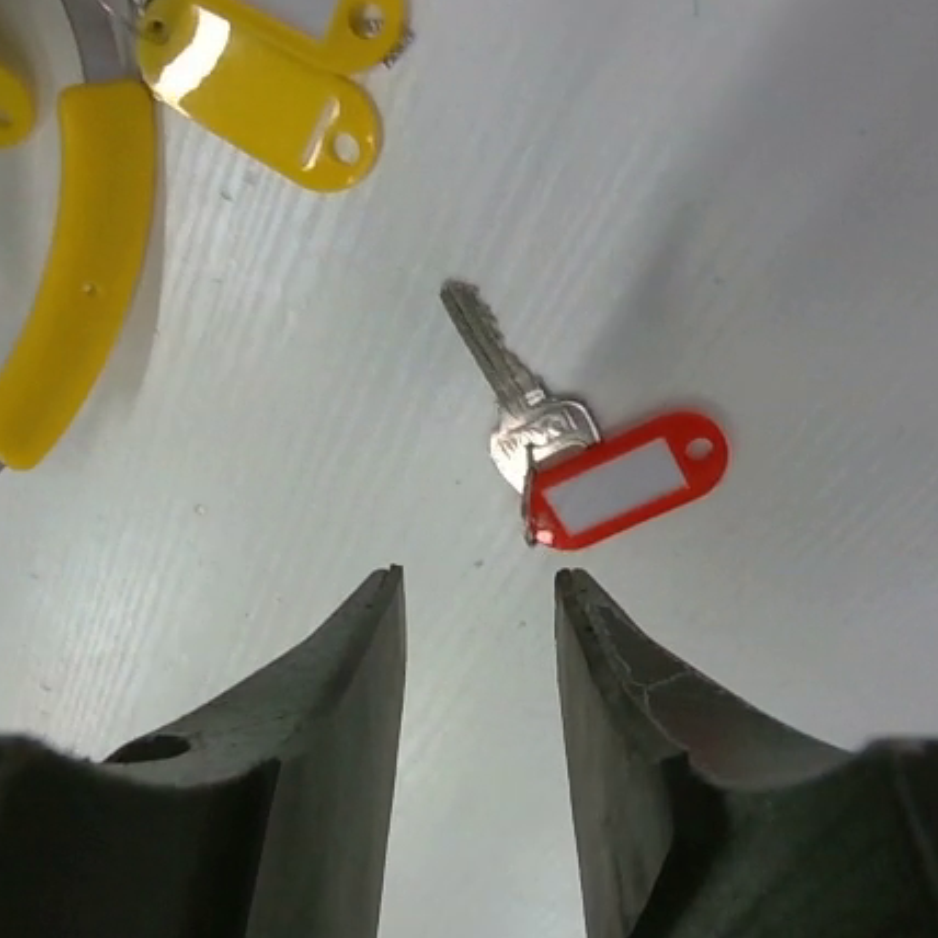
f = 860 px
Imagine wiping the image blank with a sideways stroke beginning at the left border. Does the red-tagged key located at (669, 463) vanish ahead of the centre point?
no

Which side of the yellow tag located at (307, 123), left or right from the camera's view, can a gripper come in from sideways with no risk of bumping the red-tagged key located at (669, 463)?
left

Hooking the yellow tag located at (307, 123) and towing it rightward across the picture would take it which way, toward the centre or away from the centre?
toward the centre

